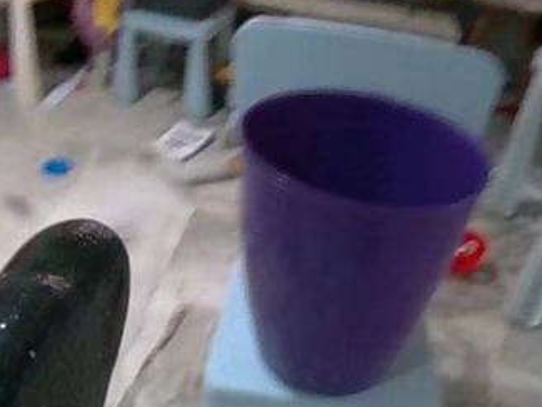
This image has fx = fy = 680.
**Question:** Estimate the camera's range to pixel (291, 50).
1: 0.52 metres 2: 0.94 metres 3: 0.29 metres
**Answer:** 2

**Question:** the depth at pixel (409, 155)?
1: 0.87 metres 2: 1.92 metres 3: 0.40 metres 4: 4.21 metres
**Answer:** 1

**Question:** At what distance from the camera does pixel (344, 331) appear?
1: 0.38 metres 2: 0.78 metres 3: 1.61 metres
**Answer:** 2

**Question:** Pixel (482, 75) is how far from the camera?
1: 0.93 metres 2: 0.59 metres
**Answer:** 1

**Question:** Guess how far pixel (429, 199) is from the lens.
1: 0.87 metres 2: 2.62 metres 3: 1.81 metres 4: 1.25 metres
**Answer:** 1

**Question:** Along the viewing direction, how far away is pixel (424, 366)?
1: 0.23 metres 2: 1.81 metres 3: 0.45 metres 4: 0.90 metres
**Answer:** 4

